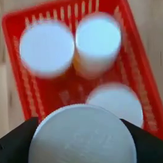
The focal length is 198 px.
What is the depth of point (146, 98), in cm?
17.2
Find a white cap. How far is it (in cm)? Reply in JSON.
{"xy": [81, 151], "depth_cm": 7.7}
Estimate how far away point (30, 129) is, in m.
0.089
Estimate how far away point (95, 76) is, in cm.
20.8
